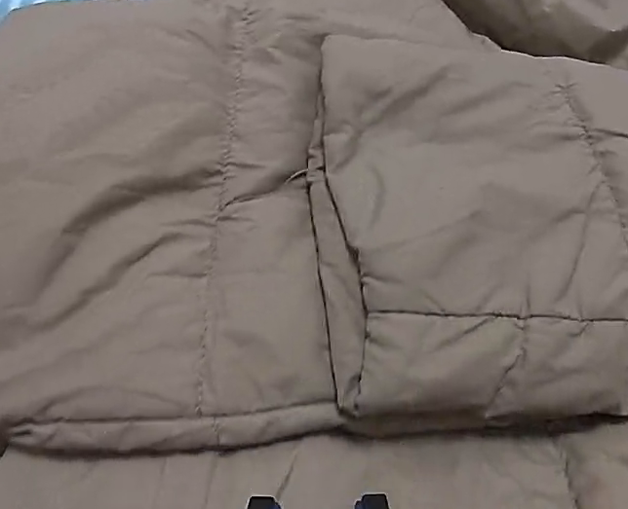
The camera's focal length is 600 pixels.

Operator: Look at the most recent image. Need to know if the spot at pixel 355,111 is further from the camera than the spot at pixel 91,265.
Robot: Yes
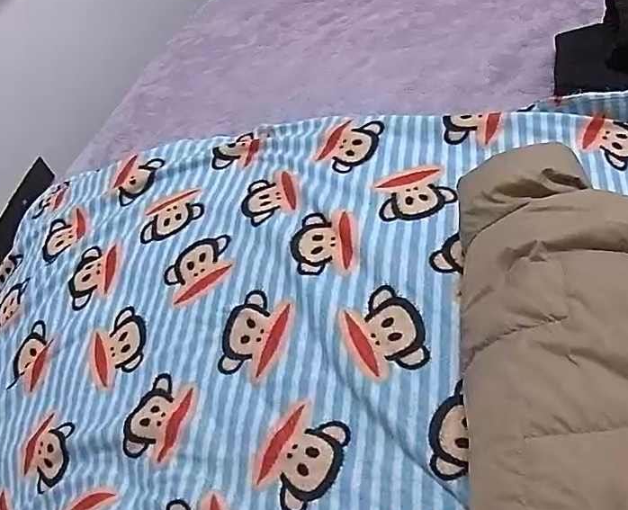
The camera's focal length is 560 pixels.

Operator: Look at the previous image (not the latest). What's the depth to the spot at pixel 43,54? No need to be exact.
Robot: Around 0.20 meters
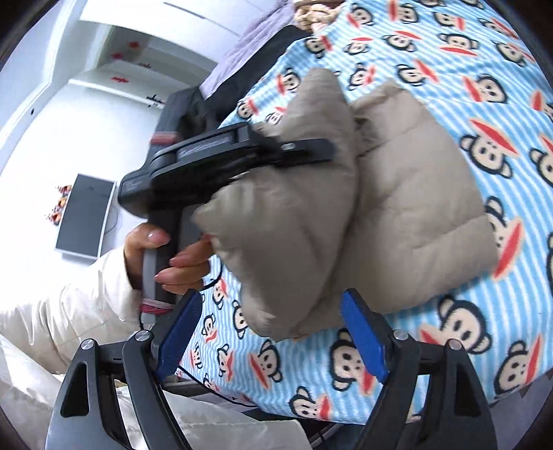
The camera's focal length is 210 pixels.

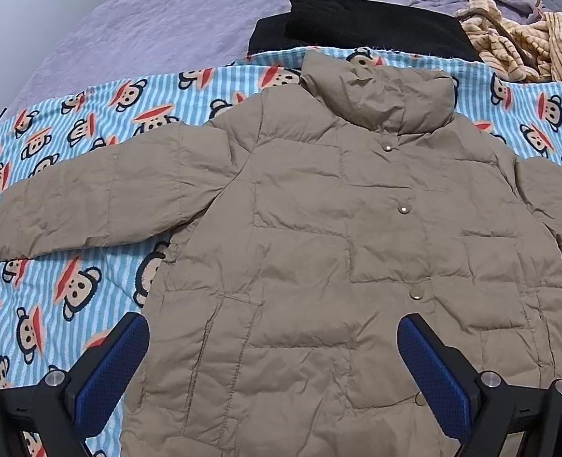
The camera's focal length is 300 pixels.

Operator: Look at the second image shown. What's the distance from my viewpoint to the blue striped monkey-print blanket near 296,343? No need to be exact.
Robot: Around 0.47 meters
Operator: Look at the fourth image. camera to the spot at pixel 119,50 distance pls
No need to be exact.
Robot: Around 0.57 meters
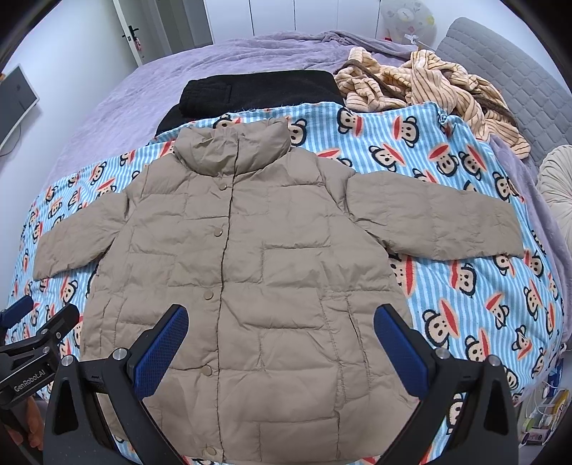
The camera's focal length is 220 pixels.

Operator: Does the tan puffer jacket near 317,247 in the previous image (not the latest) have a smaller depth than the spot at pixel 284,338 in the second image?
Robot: Yes
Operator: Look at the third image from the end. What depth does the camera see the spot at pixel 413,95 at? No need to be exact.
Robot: Around 0.20 meters
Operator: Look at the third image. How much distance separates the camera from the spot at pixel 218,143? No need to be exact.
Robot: Around 0.09 meters
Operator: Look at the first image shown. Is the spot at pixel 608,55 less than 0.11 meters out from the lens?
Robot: No
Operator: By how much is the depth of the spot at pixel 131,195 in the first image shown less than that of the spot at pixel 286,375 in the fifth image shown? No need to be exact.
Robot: 0.06 meters
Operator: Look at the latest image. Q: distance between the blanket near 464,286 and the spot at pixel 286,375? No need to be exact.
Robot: Around 0.34 meters
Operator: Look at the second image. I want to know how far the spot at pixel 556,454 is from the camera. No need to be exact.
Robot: Around 0.25 meters
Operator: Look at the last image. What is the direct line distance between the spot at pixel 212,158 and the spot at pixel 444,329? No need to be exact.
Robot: Around 0.51 meters
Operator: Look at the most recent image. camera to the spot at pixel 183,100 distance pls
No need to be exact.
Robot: Around 0.42 meters
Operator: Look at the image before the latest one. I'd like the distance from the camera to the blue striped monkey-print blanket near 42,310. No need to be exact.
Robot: Around 0.30 meters
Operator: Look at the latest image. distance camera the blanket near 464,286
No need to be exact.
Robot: Around 0.29 meters
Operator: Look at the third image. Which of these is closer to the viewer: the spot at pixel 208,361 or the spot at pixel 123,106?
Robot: The spot at pixel 208,361
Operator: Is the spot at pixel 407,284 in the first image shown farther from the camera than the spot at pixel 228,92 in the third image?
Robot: No
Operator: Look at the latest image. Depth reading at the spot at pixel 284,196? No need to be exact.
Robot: Around 0.37 meters
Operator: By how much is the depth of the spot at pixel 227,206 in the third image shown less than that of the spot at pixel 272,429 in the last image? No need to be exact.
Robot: 0.08 meters
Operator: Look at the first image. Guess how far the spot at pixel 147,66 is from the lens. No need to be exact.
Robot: Around 0.19 meters
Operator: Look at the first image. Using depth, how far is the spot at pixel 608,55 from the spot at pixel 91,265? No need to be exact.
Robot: Around 0.24 meters
